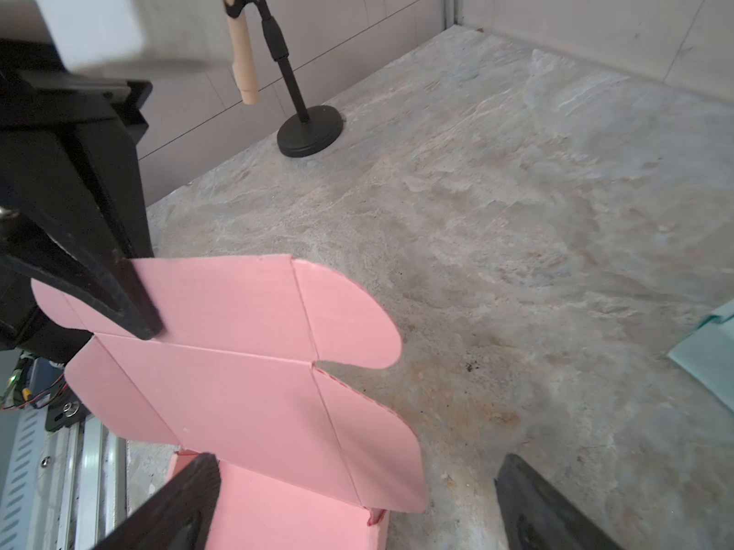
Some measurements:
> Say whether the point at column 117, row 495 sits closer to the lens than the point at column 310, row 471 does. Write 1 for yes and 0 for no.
0
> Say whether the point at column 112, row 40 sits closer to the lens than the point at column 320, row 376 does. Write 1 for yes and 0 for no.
1
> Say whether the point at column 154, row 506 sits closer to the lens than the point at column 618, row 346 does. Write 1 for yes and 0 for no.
1
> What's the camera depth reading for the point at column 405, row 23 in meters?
0.65
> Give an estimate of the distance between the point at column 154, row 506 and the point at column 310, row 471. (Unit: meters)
0.09
